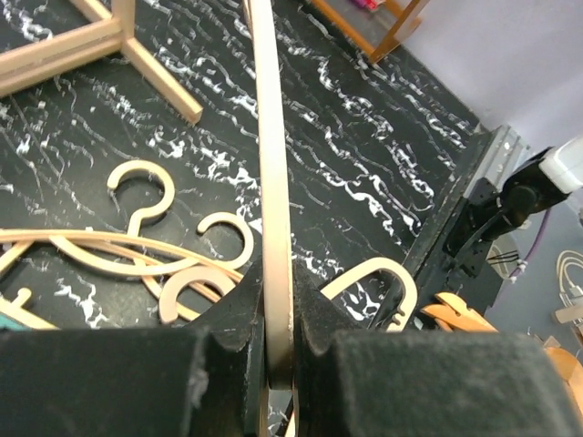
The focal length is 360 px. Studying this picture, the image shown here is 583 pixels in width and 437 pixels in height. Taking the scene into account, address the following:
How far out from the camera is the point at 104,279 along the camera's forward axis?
34.2 cm

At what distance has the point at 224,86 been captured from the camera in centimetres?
49.0

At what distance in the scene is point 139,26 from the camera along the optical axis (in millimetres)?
472

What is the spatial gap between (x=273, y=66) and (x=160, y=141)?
349 millimetres

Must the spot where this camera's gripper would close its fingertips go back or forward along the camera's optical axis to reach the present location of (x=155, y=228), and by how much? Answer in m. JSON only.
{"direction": "forward", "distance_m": 0.231}

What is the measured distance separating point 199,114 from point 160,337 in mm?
437

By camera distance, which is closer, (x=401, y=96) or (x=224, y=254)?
(x=224, y=254)

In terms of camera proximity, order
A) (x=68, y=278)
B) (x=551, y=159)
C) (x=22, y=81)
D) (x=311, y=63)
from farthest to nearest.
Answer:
(x=311, y=63)
(x=551, y=159)
(x=22, y=81)
(x=68, y=278)

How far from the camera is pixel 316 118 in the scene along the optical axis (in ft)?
1.760

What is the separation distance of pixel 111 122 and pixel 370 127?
1.247ft

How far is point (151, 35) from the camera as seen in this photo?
474mm

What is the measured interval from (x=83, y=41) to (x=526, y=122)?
78.6 centimetres

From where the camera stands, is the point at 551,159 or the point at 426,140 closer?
the point at 551,159

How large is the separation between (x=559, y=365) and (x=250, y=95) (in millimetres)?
578

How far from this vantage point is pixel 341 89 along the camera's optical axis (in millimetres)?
585

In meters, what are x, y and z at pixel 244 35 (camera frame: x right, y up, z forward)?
(-0.062, 0.283, 0.543)

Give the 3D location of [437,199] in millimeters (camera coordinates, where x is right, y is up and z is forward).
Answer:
(248, 34, 577)

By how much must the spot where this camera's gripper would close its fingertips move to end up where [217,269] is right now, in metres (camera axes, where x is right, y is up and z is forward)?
(-0.069, -0.031, 0.223)

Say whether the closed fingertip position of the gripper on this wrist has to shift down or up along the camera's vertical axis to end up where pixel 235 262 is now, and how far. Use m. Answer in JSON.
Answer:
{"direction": "down", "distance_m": 0.027}

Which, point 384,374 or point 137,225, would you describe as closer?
point 384,374

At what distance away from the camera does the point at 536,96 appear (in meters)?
0.681

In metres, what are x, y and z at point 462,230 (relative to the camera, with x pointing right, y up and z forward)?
(0.280, -0.016, 0.562)

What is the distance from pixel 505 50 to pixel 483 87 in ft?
0.254

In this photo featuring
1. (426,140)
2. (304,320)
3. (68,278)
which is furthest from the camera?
(426,140)

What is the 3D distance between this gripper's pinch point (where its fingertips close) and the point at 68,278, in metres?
0.273

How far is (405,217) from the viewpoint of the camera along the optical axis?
534 mm

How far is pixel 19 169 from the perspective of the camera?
1.146ft
